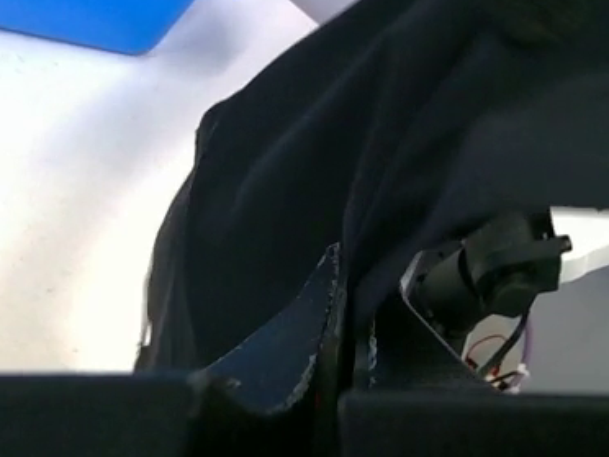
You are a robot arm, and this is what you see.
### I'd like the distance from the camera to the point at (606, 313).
0.732 metres

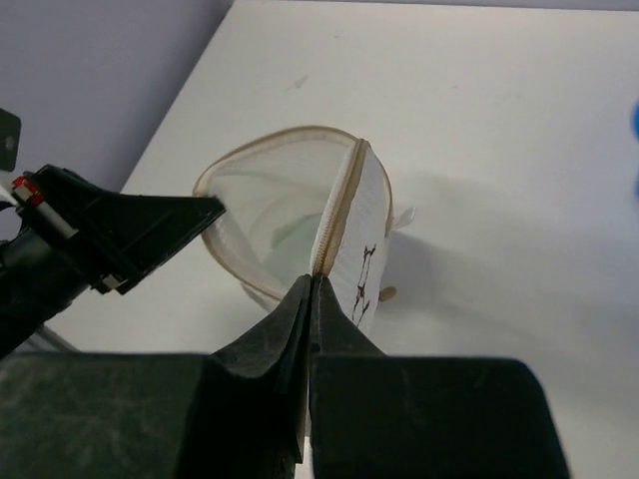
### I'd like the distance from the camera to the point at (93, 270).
0.270 metres

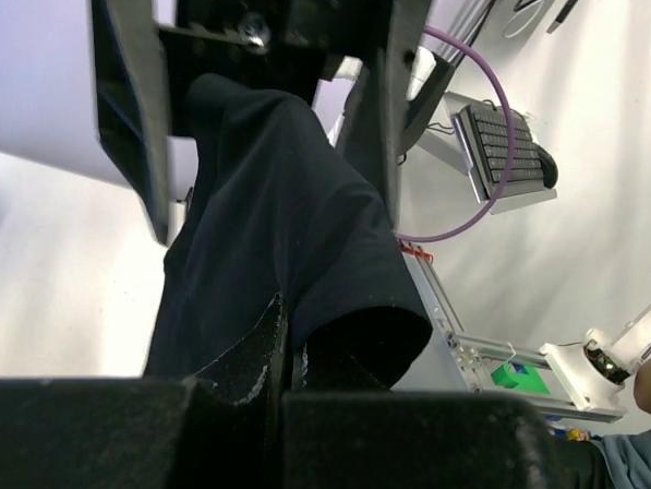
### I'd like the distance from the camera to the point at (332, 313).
0.110 metres

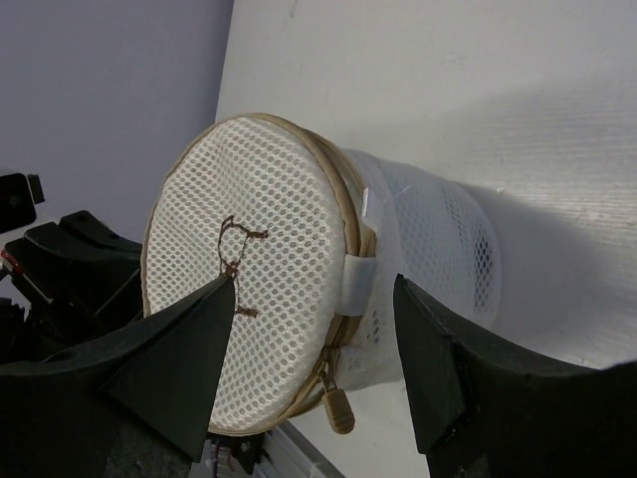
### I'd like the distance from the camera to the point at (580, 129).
0.237 metres

